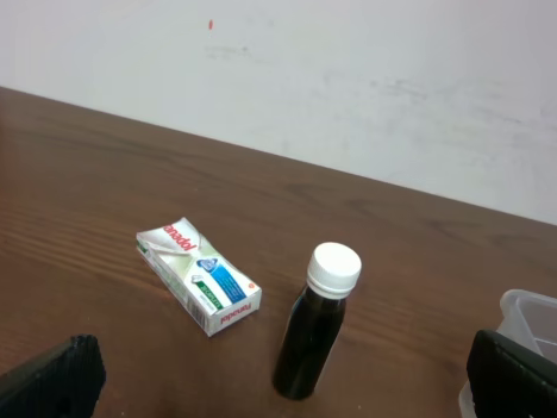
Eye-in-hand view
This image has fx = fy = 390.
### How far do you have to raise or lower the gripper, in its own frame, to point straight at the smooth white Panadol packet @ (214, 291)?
Down: 0.110 m

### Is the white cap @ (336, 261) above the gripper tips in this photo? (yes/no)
Yes

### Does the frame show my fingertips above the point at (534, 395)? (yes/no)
Yes

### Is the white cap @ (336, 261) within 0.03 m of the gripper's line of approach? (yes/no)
No

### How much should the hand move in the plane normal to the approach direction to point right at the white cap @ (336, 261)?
Right: 0.035 m / down: 0.049 m

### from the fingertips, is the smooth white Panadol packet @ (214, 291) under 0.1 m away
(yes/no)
No

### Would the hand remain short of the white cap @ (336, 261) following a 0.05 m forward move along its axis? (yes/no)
Yes

